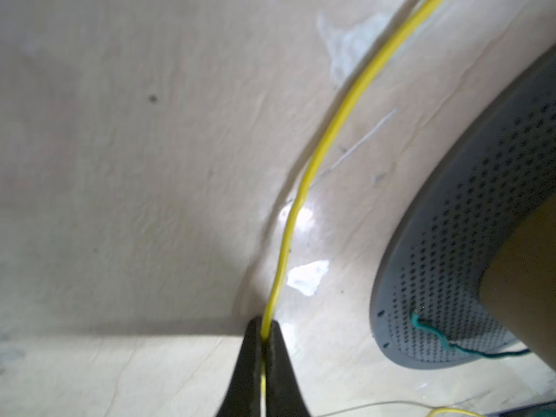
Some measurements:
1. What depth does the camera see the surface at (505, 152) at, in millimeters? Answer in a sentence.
Looking through the camera, the surface at (505, 152) is about 80 mm away.
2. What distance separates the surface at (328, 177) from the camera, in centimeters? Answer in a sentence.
From the lens, the surface at (328, 177) is about 7.0 cm away.
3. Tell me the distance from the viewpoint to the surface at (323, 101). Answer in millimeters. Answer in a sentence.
From where the picture was taken, the surface at (323, 101) is about 58 mm away.
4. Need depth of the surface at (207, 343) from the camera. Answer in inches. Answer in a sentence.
The z-distance from the camera to the surface at (207, 343) is 3.7 in.
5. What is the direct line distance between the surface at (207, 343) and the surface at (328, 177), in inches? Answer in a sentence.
The straight-line distance between the surface at (207, 343) and the surface at (328, 177) is 3.1 in.
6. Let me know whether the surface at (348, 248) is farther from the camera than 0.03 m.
Yes.
